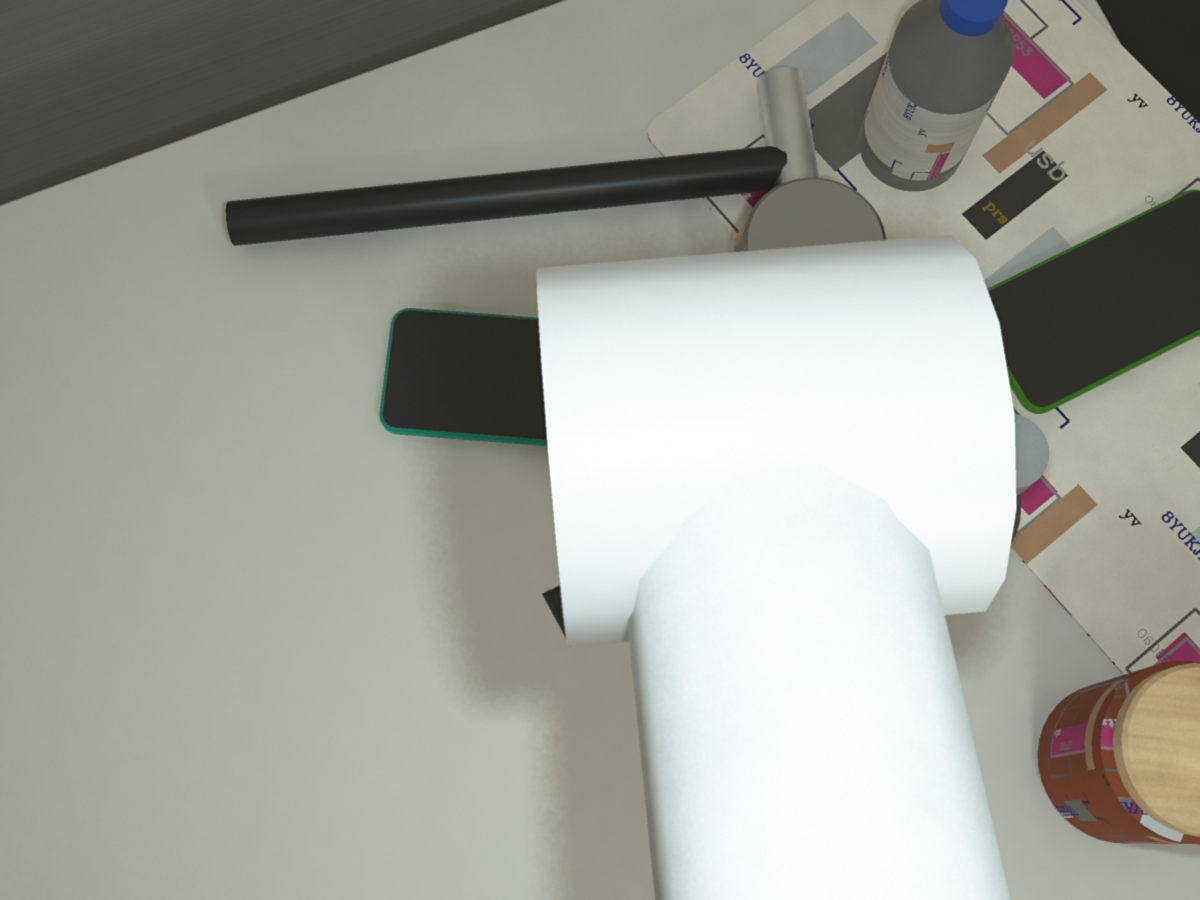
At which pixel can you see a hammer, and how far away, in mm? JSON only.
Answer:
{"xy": [549, 184], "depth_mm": 801}

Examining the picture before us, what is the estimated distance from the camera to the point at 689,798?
30.0 cm

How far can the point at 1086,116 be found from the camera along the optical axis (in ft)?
2.751

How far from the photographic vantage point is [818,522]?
31.8 cm

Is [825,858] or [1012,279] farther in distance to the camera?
[1012,279]

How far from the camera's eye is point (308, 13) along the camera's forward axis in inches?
40.15

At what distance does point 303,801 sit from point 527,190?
348 millimetres

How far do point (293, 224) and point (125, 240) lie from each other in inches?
4.10

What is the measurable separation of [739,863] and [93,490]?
1.932 ft

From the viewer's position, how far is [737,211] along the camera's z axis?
82.4cm

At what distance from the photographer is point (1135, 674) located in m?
0.653

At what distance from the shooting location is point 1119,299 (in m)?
0.800

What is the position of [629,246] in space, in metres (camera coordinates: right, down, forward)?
(0.017, -0.116, 0.822)

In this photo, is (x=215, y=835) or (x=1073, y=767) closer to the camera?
(x=1073, y=767)

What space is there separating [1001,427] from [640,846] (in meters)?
0.465

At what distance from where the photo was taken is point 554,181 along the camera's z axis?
2.630ft

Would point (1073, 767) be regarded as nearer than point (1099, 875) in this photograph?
Yes

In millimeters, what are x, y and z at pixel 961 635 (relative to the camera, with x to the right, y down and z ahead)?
(191, 98, 764)
